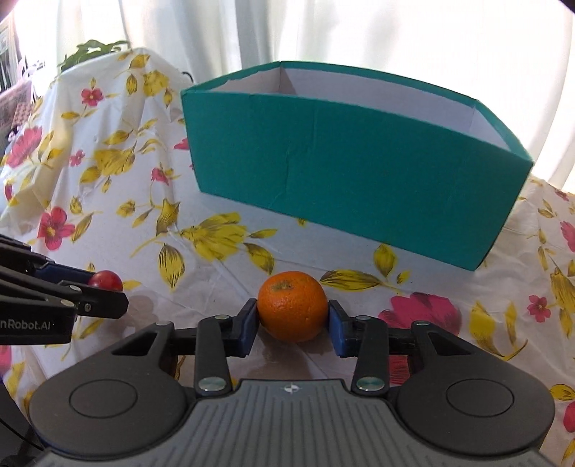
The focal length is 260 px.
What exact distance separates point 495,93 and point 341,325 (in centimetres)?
46.9

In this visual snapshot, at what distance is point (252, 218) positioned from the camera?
0.776ft

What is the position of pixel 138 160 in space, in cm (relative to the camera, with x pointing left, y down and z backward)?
(20.3, -10.8, -30.4)

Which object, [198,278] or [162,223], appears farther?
[162,223]

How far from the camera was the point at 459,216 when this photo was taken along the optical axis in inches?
6.58

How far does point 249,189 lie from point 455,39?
0.403 meters

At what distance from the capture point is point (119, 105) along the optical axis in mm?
323

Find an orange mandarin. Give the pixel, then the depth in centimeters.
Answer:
(292, 311), 11.4 centimeters

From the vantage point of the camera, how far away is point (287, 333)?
11.6 centimetres

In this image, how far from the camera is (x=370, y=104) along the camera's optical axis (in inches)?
12.55

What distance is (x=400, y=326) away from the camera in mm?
160

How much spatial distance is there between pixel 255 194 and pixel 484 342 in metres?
0.225

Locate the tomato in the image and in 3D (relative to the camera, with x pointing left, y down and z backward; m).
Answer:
[106,280], at (0.120, 0.025, -0.143)

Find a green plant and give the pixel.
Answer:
(93, 50)

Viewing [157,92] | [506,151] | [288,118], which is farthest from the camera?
[157,92]

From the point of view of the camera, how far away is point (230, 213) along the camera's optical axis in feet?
0.794

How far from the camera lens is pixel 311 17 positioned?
0.327 metres

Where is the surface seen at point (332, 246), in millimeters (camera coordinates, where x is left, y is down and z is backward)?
(-33, 4, -213)

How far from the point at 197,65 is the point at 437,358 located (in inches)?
25.19

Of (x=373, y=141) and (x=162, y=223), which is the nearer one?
(x=373, y=141)
